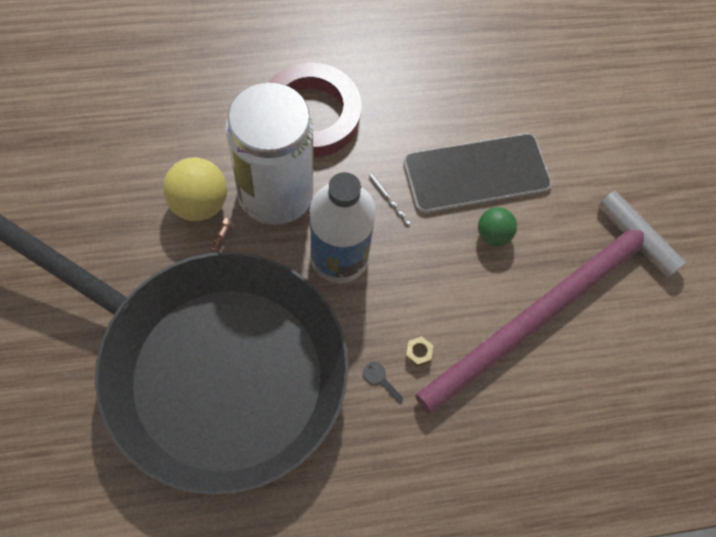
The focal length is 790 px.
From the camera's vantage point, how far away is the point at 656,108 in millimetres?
961

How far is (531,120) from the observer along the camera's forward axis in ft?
3.096

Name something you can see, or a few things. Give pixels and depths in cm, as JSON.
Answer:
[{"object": "jar", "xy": [271, 152], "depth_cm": 73.6}, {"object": "nut", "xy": [423, 345], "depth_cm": 81.6}, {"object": "hammer", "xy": [557, 299], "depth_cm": 82.6}]

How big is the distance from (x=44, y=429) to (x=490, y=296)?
0.471 m

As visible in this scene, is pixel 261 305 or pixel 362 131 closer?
pixel 261 305

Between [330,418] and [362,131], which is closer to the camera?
[330,418]

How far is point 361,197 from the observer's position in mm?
739

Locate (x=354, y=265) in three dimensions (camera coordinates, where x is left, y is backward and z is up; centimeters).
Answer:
(0.3, -81.5, 0.3)

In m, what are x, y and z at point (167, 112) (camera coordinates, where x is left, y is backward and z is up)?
(0.220, -0.920, 0.180)

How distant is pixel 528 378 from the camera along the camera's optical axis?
0.817 meters

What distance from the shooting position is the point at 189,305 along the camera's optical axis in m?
0.825

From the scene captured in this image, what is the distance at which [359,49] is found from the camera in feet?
3.186

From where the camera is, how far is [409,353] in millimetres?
806

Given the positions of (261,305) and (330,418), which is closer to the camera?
(330,418)

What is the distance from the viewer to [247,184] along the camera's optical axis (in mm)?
798

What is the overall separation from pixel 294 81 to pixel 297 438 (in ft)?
1.350

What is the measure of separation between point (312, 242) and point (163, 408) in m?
0.220

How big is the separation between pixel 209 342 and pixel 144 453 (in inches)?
5.08
